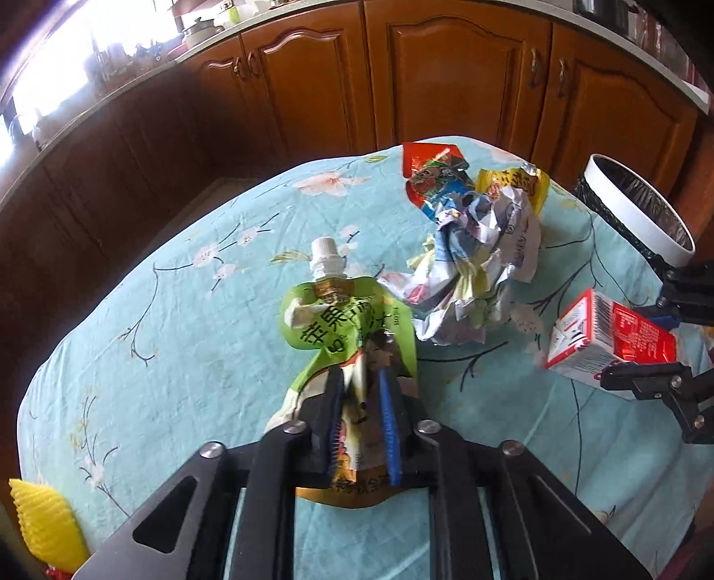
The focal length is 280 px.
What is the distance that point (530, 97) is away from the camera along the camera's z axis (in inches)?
16.47

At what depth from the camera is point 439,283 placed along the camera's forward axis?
0.430 feet

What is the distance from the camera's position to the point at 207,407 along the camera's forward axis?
0.484 ft

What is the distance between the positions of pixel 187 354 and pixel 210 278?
68 millimetres

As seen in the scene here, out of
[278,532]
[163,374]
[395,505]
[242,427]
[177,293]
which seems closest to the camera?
[278,532]

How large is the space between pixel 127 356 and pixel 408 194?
285 mm

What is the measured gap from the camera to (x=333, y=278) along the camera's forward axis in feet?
0.51

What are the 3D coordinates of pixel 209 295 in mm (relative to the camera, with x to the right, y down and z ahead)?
(-118, -7, 196)

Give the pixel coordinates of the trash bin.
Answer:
[643, 210]

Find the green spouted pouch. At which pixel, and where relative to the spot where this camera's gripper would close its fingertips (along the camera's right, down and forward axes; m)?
[339,321], offset (-0.010, -0.026, 0.013)

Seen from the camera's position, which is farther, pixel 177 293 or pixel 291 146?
pixel 291 146

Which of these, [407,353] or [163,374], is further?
[163,374]

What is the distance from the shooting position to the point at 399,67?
1.656ft

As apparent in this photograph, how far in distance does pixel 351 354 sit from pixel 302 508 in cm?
8.8

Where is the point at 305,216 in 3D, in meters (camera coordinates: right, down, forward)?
(-0.048, -0.077, 0.232)

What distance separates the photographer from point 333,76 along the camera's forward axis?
1.939ft

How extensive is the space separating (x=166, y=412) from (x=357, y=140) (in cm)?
85.9

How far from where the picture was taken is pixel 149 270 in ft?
0.75

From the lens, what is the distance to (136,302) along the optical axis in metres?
0.20
